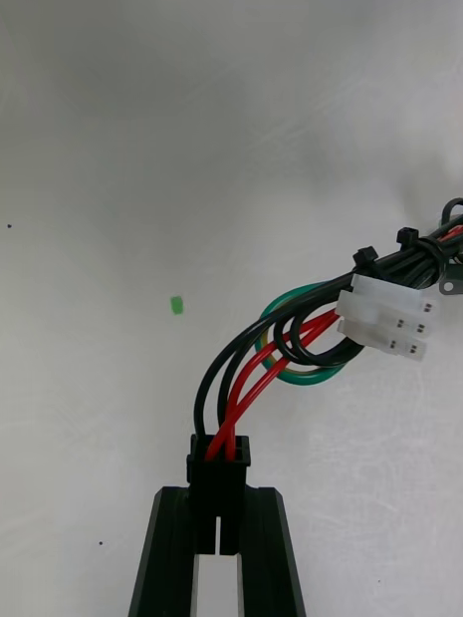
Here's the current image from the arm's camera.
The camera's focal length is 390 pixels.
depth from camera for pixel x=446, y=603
20.5 cm
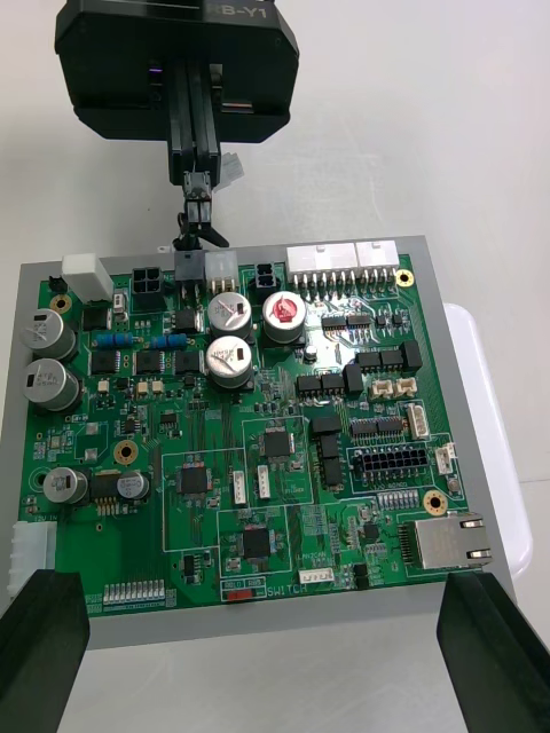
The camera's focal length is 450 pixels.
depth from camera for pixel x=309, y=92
46.5 cm
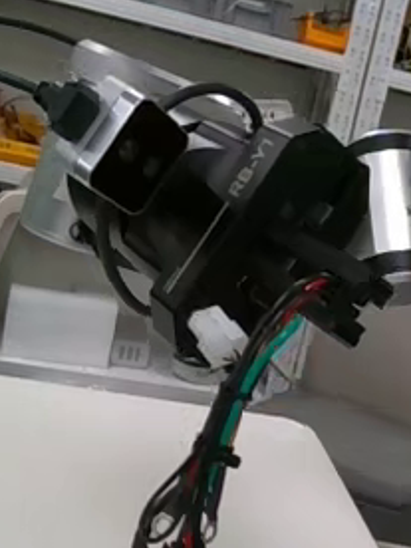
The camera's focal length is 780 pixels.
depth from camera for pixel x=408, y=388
198.2 cm
